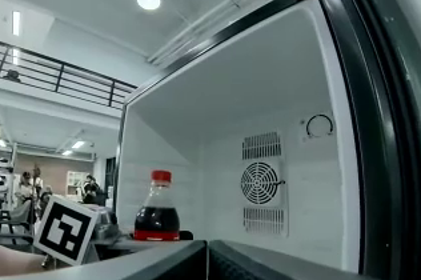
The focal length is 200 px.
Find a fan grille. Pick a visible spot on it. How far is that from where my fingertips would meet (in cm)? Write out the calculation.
Where the fingertips would meet: at (198, 236), depth ~ 10.7 cm
Fan grille: at (261, 183), depth ~ 37.9 cm
Forward = object depth - fingertip depth = 37.9 - 10.7 = 27.2 cm
Right of the fingertips ~ 10.5 cm
Down from the fingertips ~ 2.8 cm
Total distance = sqrt(forward**2 + right**2 + down**2) = sqrt(27.2**2 + 10.5**2 + 2.8**2) = 29.3 cm
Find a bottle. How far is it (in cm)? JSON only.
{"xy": [156, 212], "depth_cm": 24.8}
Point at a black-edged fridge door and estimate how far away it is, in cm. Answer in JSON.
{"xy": [384, 115], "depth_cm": 7.6}
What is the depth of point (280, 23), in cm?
17.9
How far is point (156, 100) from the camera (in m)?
0.36
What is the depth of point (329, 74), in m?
0.14
